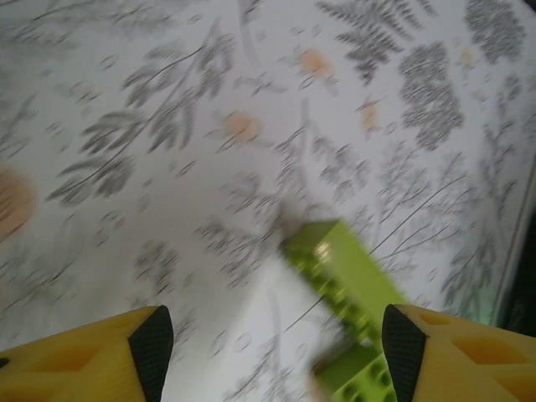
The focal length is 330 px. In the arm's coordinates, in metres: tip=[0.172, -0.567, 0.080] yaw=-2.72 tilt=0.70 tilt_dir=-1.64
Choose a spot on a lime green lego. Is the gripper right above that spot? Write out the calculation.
Lime green lego: pixel (324, 250)
Where the gripper would land: (229, 295)
Offset right in the picture ≈ 0.032 m
Offset up in the picture ≈ 0.020 m
Picture right, in the arm's axes = (cos(yaw), sin(yaw)) = (cos(-2.72), sin(-2.72)) = (-0.912, -0.409)
Picture up, in the arm's axes = (-sin(yaw), cos(yaw)) = (0.409, -0.912)
Move = offset right · picture right + offset up · picture up = 0.032 · (-0.912, -0.409) + 0.020 · (0.409, -0.912) = (-0.021, -0.031) m
New position = tip + move = (0.172, -0.567) + (-0.021, -0.031) = (0.151, -0.598) m
Length of the move = √((-0.021)² + (-0.031)²) = 0.037 m
Lined up (within 0.02 m)? 0.037 ≥ 0.02, so no
